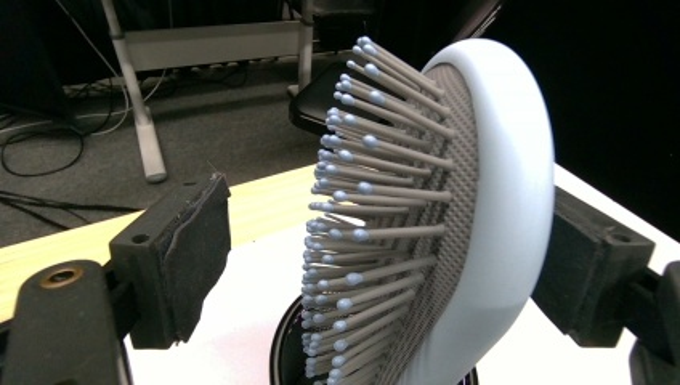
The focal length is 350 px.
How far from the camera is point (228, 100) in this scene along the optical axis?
67.69 inches

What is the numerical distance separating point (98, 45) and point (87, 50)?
0.096 m

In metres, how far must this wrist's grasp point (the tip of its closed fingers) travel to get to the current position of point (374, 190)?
0.047

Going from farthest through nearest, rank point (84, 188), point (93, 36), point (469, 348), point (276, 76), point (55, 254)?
1. point (276, 76)
2. point (93, 36)
3. point (84, 188)
4. point (55, 254)
5. point (469, 348)

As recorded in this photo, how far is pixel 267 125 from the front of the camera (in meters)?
1.596

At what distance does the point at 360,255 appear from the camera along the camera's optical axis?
76 millimetres

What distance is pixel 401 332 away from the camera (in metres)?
0.072

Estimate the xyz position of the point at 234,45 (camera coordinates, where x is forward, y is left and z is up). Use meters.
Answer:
(1.463, 0.441, 0.620)

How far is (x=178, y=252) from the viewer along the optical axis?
7.2 centimetres

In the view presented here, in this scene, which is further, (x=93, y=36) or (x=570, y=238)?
(x=93, y=36)

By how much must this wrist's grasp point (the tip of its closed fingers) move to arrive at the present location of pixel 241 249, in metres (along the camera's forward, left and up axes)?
(0.192, 0.096, -0.042)

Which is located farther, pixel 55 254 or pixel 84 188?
pixel 84 188

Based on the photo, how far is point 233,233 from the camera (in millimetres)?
344

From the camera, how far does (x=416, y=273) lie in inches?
2.63

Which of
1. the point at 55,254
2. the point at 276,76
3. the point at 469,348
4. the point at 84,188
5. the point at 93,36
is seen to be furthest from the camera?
the point at 276,76

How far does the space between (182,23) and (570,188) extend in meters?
1.703

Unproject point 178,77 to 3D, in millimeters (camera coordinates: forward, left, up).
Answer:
(1830, 848, 607)

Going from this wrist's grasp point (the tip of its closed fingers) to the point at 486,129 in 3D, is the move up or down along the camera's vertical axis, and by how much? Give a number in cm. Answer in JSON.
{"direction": "up", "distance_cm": 1.7}

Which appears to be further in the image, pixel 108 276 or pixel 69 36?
pixel 69 36

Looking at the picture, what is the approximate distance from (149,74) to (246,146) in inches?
25.31

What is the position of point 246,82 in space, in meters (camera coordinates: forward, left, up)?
(1.879, 0.504, 0.595)

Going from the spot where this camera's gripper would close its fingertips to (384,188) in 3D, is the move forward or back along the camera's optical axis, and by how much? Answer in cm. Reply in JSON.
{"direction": "back", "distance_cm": 4.7}

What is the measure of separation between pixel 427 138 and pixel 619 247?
0.143 feet

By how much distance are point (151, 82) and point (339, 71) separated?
104.2 centimetres

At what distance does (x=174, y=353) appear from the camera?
0.773ft

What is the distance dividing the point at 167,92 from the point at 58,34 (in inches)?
17.91

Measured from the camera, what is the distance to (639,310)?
6.8 centimetres
